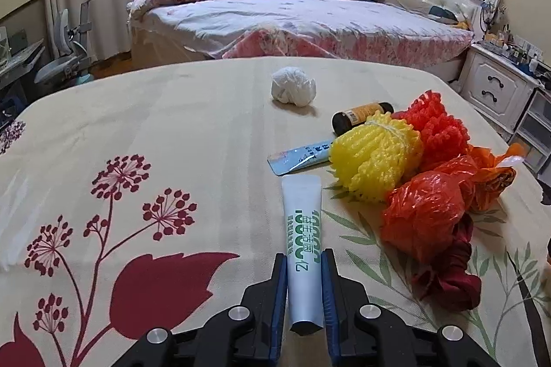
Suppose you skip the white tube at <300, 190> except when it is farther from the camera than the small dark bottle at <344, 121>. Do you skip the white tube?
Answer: Yes
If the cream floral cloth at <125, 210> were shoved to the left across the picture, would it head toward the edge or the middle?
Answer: The edge
